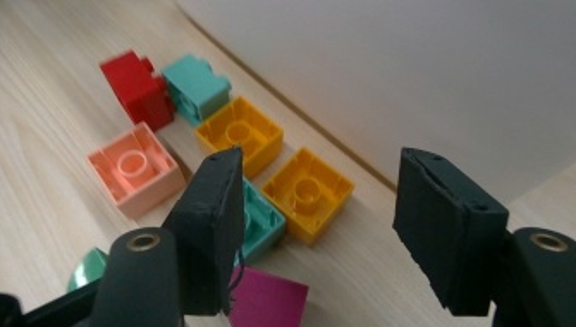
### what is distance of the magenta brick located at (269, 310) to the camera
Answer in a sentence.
I'd estimate 13.6 cm.

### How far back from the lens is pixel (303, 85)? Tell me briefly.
Around 18.4 cm.

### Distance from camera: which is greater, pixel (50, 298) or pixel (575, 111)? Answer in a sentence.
The farther one is pixel (50, 298).

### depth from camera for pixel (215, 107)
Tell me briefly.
Maybe 18.8 cm.

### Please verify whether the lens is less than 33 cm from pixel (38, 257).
Yes.

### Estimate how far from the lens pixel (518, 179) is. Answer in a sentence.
It's 13.7 cm away.

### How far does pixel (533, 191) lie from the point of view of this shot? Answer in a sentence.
It's roughly 19.7 cm from the lens.

